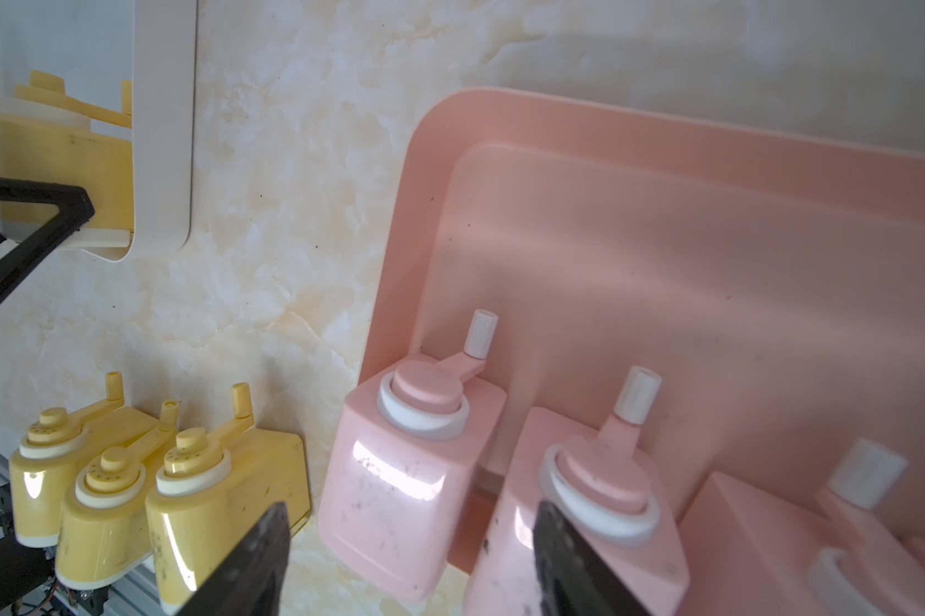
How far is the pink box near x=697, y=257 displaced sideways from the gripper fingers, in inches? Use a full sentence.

Seen from the wrist camera, the pink box near x=697, y=257 is offset from the fingertips by 4.5in right.

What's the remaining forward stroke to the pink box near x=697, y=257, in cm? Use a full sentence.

To be level with the pink box near x=697, y=257, the gripper must still advance 8.1cm.

